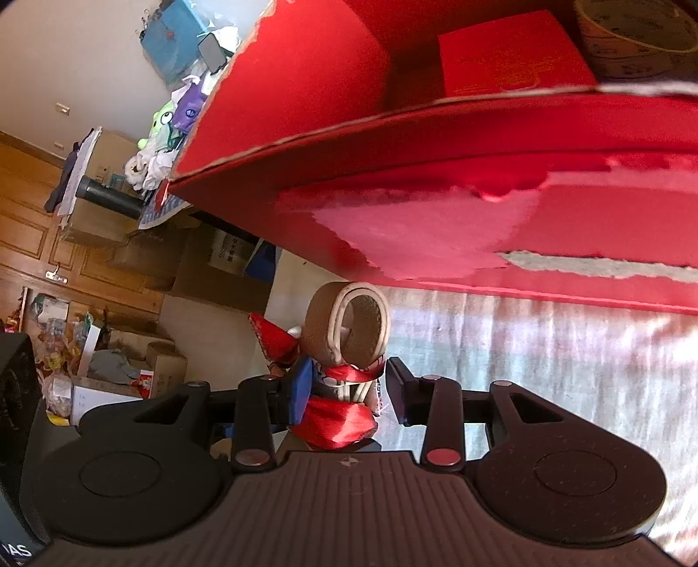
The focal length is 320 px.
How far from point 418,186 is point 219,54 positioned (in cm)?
69.0

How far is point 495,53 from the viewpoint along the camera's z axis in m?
0.14

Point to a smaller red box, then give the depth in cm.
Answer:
(515,57), 12.7 cm

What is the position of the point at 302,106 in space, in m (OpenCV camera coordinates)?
(-0.027, -0.096, 0.159)

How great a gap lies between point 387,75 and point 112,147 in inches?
42.43

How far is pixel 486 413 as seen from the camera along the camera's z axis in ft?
0.27

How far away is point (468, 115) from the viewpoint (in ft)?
0.14

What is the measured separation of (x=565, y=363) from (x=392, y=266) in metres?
0.09

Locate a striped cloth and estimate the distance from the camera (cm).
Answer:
(545, 357), 13.1 cm

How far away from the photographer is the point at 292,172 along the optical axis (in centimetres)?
7.4

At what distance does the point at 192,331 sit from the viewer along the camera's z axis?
1.86m

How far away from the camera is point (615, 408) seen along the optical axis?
0.10 meters

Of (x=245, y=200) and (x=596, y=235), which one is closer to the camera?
(x=596, y=235)

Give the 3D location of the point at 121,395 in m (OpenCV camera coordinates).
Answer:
(-1.203, 0.591, 1.322)

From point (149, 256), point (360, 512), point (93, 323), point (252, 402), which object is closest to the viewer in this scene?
point (360, 512)

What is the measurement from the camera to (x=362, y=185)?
67mm

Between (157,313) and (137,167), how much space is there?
1.84 metres

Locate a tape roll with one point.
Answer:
(632,39)

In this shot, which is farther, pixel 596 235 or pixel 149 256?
pixel 149 256

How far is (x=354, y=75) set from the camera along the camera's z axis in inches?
7.56
